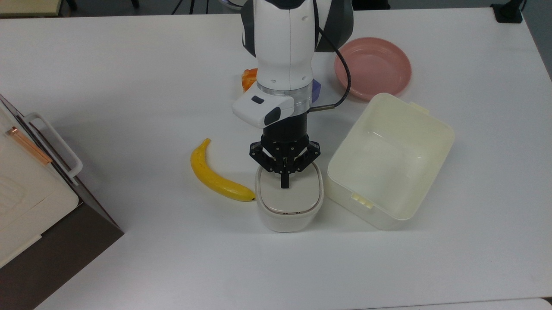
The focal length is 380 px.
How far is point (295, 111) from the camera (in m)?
0.59
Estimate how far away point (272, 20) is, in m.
0.51
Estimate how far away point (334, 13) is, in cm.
59.6
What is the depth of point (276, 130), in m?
0.62
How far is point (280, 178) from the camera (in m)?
0.72
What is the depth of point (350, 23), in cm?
61.5
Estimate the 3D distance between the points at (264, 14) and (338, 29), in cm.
14.9
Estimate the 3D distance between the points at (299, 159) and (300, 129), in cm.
9.8
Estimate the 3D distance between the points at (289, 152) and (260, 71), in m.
0.16
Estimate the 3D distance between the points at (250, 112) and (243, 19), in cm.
14.9
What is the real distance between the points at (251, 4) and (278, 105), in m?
0.17
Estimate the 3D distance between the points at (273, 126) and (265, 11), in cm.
18.3
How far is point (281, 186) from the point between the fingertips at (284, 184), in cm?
1.4
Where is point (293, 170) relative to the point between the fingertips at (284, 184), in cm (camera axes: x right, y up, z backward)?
1.6, 3.0, 3.3
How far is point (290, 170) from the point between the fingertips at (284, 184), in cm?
5.1
